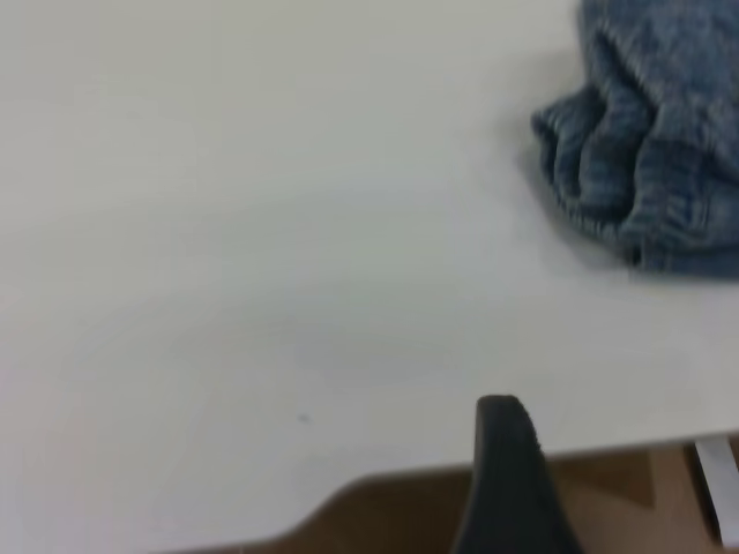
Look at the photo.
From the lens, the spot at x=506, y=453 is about 0.104 meters away.
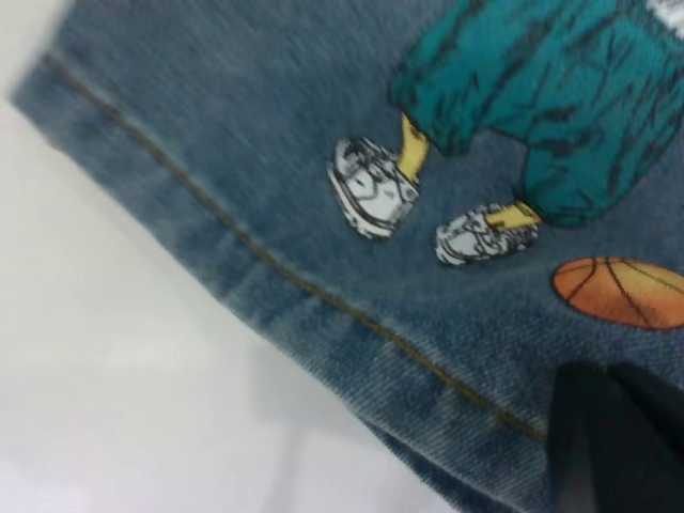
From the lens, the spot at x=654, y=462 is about 0.092 meters away.
